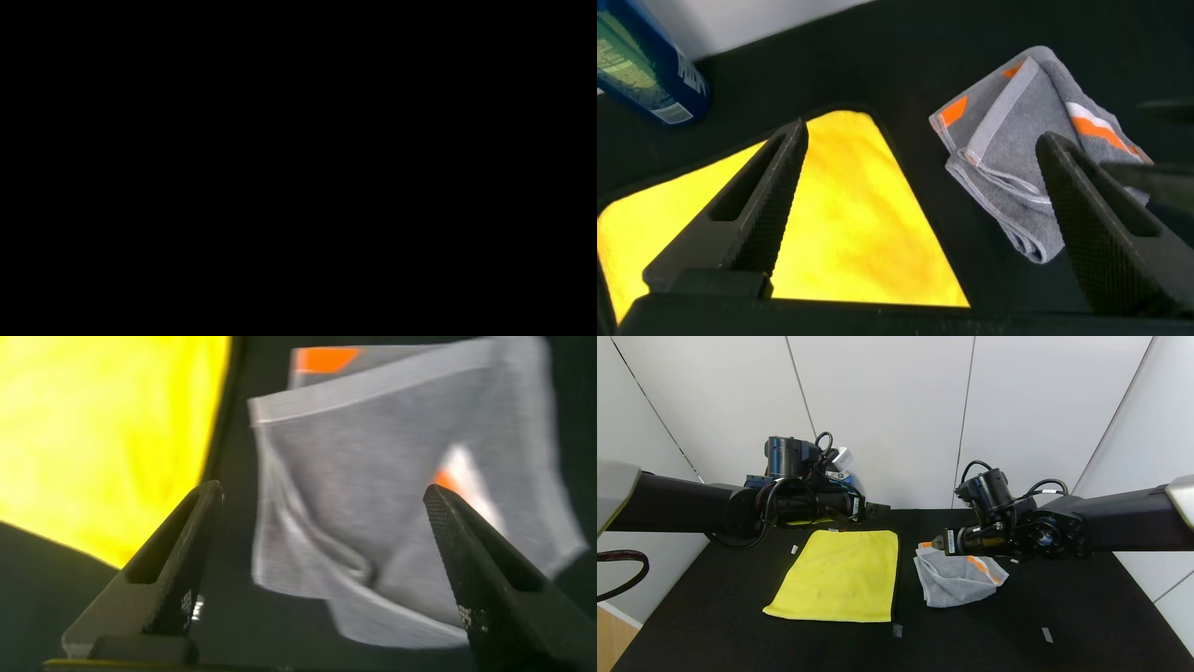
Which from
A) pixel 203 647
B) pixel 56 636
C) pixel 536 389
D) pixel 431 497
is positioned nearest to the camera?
pixel 431 497

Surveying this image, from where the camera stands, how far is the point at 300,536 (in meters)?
0.247

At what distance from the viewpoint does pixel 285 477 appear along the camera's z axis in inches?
9.75

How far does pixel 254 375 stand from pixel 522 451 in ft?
0.696

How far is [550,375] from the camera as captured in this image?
0.204 meters

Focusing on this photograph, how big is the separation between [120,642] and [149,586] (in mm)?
17

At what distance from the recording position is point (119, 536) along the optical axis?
11.41 inches

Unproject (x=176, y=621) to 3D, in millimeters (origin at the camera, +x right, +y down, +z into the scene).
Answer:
(-33, 31, 81)

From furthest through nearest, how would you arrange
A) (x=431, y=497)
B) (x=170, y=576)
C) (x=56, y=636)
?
(x=56, y=636)
(x=431, y=497)
(x=170, y=576)

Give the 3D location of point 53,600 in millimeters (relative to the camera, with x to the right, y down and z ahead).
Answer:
(-259, 100, 320)

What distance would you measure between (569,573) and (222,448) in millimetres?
279

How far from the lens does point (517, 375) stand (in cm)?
20.8

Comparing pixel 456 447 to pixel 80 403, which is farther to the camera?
pixel 80 403

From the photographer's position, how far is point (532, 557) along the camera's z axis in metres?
0.210

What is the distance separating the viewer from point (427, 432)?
0.221m

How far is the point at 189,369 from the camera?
10.50 inches

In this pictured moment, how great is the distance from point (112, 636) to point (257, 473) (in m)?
0.205

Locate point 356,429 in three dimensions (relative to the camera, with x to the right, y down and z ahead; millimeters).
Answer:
(46, -60, 233)

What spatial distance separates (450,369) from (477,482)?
0.276 feet

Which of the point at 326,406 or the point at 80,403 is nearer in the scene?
the point at 326,406

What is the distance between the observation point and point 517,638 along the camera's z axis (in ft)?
0.234

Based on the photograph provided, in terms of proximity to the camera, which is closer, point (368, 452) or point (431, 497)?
point (431, 497)

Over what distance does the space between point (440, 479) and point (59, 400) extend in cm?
36.5
